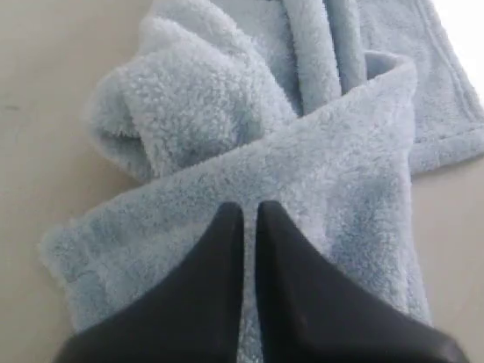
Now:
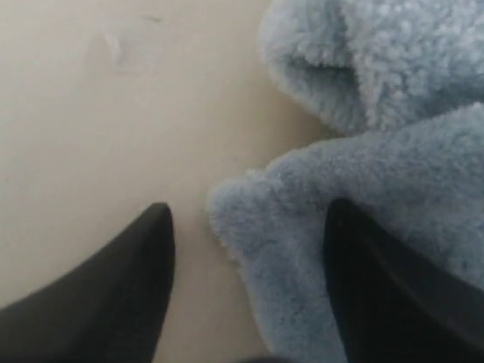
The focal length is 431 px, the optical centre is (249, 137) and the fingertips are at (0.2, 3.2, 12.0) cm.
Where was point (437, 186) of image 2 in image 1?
[193, 210]
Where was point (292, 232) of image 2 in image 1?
[103, 264]
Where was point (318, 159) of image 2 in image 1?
[119, 205]
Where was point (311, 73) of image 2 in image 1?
[120, 143]
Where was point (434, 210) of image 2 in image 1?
[193, 227]
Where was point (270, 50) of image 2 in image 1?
[87, 126]
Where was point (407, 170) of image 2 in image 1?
[175, 201]
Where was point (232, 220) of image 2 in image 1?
[55, 257]
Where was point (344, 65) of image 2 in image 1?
[137, 136]
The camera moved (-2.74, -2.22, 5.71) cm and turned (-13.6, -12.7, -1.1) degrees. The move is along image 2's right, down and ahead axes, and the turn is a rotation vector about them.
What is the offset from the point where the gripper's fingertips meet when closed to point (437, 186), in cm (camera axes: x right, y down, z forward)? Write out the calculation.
Same point in image 1: (193, 210)
Lens distortion: small
With the camera's turn undone = (193, 210) rotated by (13.6, 12.7, 1.1) degrees = (289, 106)
Shift in x = 289 − 437 = -148 px
Pixels from centre = 289 − 249 = 40 px
Depth = (focal length × move right − pixels from centre × move ahead) ÷ shift = (431 × (-2.74) − 40 × 5.71) ÷ (-148) = (-1180.94 − 228.4) ÷ (-148) = -1409.34 ÷ (-148) = 9.5 cm
Right of the camera = (x − centre x) × depth ÷ focal length = (437 − 249) × 9.5 ÷ 431 = 4.1 cm
Down from the camera = (y − centre y) × depth ÷ focal length = (186 − 137) × 9.5 ÷ 431 = 1.1 cm
From the fingertips = (right, down, depth) − fingertips = (4.1, 1.1, 9.5) − (0.2, 3.2, 12.0) = (3.9, -2.1, -2.5) cm
Is that point where the fingertips would close? no
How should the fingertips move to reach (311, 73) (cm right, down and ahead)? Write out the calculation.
Same point in image 1: (120, 143)
Lens distortion: small
With the camera's turn undone = (120, 143) rotated by (13.6, 12.7, 1.1) degrees = (219, 39)
Shift in x = 219 − 311 = -92 px
Pixels from centre = 219 − 249 = -30 px
Depth = (focal length × move right − pixels from centre × move ahead) ÷ shift = (431 × (-2.74) − (-30) × 5.71) ÷ (-92) = (-1180.94 − (-171.3)) ÷ (-92) = -1009.64 ÷ (-92) = 11.0 cm
Right of the camera = (x − centre x) × depth ÷ focal length = (311 − 249) × 11.0 ÷ 431 = 1.6 cm
Down from the camera = (y − centre y) × depth ÷ focal length = (73 − 137) × 11.0 ÷ 431 = -1.6 cm
From the fingertips = (right, down, depth) − fingertips = (1.6, -1.6, 11.0) − (0.2, 3.2, 12.0) = (1.4, -4.8, -1.0) cm
Is that point where the fingertips would close? no
